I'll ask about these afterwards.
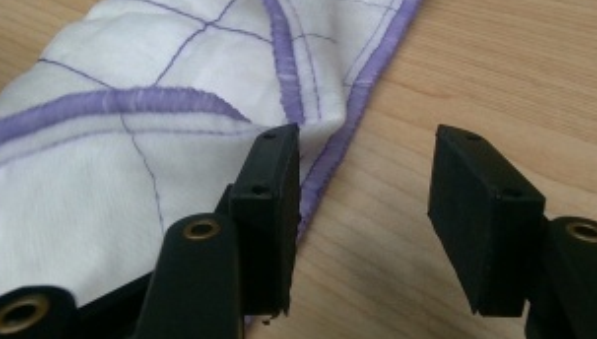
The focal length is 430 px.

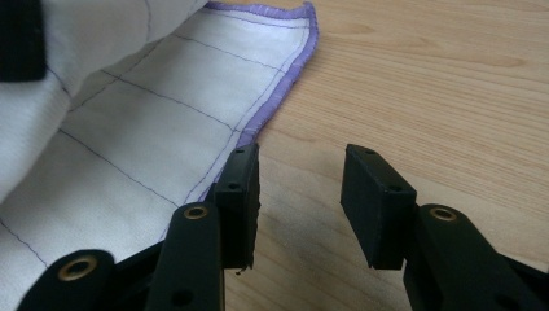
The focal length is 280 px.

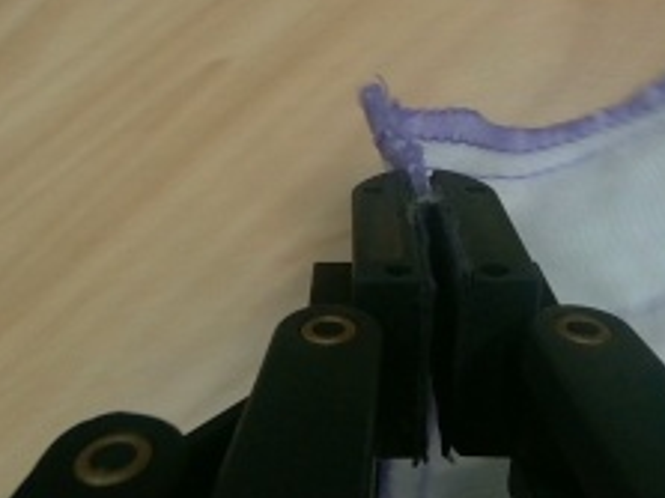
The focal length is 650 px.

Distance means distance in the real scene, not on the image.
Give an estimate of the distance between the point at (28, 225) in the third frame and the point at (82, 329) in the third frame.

Estimated: 3.5 centimeters.

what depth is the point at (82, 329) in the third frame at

Its depth is about 14.9 centimeters.

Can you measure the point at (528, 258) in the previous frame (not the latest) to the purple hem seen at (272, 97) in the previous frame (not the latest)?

Roughly 12.5 centimeters.

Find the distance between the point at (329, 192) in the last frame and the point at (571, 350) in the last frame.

~8.7 centimeters

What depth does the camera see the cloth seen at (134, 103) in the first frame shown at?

12.8 centimeters, roughly.

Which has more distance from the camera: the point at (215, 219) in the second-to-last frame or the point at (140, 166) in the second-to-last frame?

The farther one is the point at (140, 166) in the second-to-last frame.

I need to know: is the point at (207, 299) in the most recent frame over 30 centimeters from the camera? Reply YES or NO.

NO

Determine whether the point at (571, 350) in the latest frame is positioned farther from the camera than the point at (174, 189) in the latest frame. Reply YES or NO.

NO

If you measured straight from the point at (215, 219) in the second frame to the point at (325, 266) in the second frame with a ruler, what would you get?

roughly 5.7 centimeters

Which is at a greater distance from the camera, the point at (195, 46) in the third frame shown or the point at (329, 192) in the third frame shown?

It would be the point at (195, 46) in the third frame shown.

